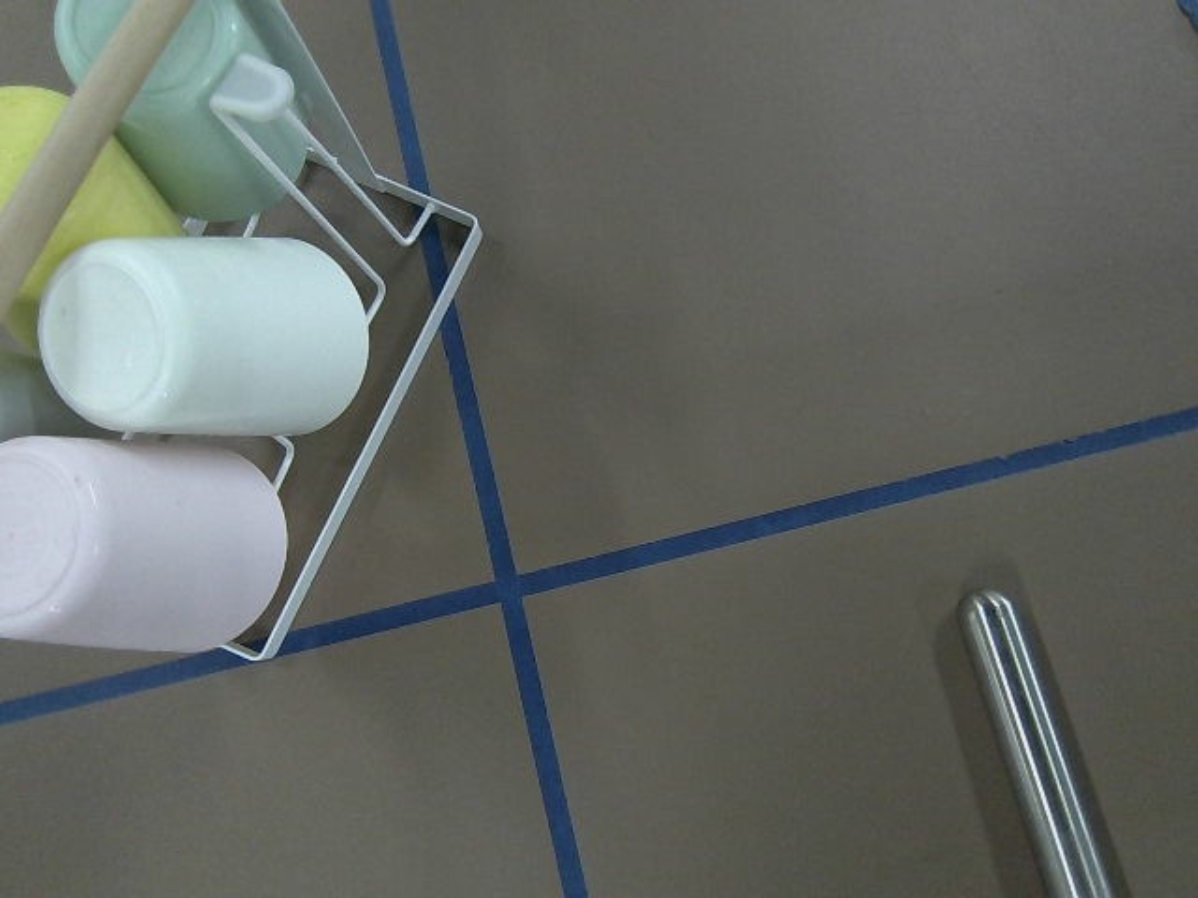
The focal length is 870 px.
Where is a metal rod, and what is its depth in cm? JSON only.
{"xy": [1051, 794], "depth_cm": 35.3}
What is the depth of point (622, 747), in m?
0.379
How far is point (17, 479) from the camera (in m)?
0.244
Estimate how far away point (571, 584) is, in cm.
39.3
